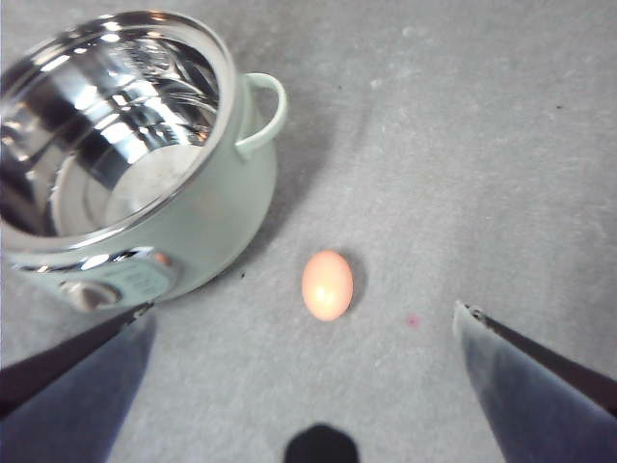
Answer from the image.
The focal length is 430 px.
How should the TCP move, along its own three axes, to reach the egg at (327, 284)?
Right 0.9 cm; down 9.5 cm; forward 19.5 cm
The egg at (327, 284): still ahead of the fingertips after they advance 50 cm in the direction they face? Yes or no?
No
